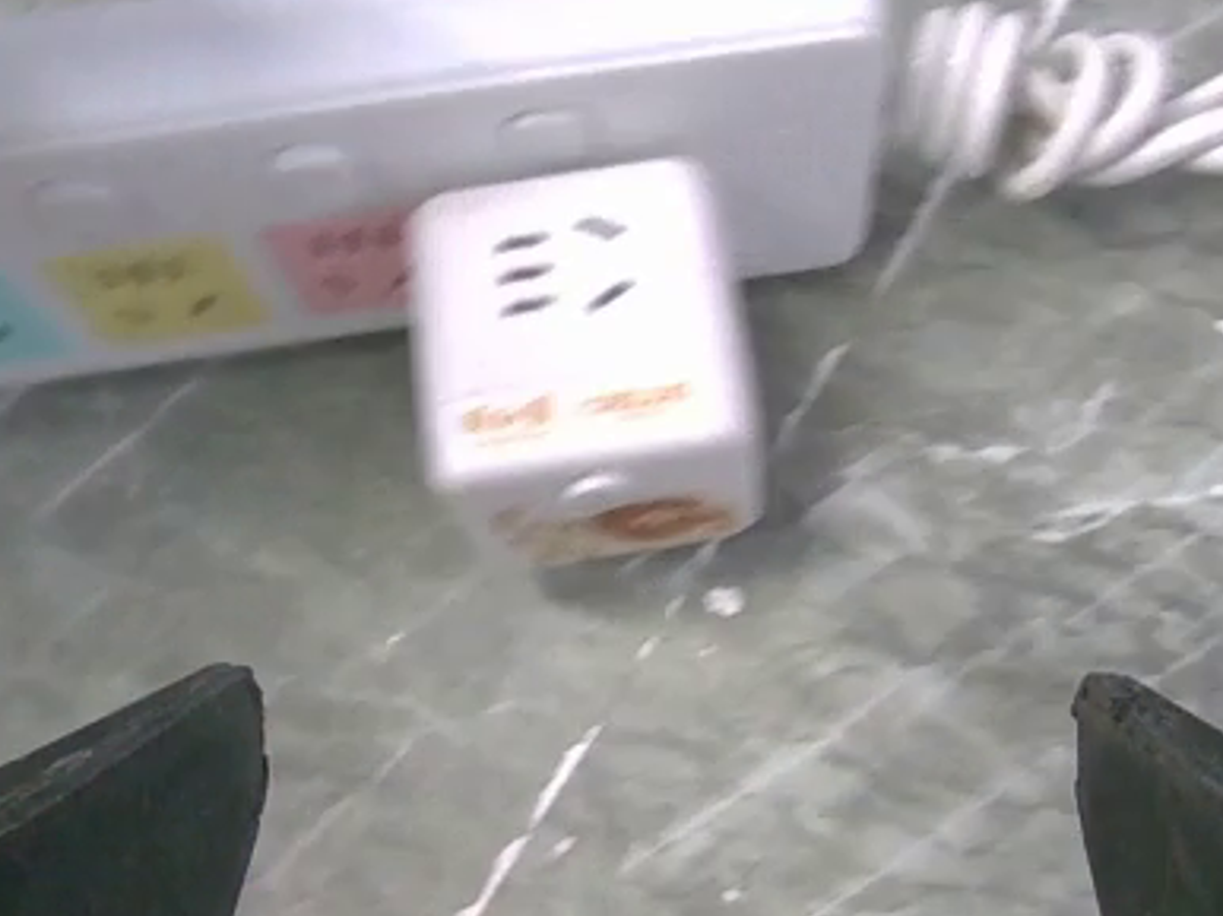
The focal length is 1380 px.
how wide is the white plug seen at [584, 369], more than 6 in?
no
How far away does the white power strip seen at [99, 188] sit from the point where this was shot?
It's roughly 9.4 in from the lens.
